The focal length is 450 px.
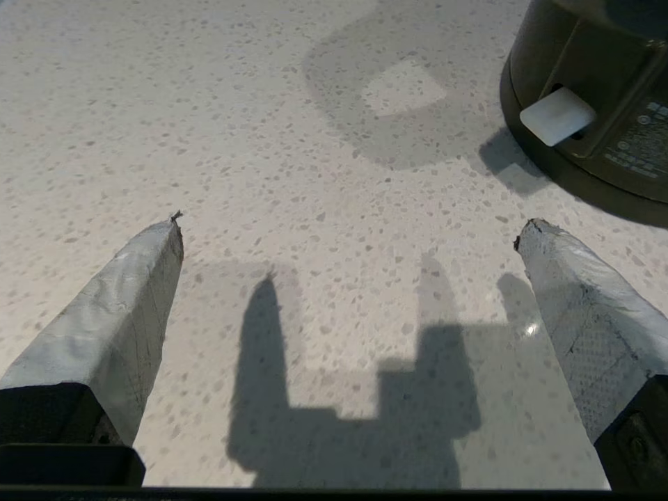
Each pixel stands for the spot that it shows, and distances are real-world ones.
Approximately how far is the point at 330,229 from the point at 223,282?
0.05m

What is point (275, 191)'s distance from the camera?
21.4 centimetres

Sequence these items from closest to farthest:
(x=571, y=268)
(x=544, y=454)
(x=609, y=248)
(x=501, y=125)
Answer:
(x=571, y=268) → (x=544, y=454) → (x=609, y=248) → (x=501, y=125)

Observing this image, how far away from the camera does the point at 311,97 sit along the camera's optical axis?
24.1 centimetres

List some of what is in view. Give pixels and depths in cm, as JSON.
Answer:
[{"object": "tall glossy black electric kettle", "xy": [632, 104], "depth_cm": 15.7}]

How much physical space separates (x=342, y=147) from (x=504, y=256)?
91 millimetres

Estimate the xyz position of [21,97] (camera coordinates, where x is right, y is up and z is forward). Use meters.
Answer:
(-0.178, 0.087, 0.249)

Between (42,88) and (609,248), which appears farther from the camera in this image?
(42,88)

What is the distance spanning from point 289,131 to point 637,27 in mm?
146

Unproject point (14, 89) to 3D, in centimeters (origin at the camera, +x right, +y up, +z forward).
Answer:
(-18.5, 9.3, 25.2)

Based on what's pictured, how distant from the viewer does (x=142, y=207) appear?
0.21m

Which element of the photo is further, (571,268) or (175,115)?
(175,115)

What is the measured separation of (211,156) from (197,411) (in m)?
0.12

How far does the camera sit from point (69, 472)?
0.06 metres

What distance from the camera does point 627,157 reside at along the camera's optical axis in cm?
17.4

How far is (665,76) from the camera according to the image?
0.473 ft

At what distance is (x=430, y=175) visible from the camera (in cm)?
21.3

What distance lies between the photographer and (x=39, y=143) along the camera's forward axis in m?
0.23
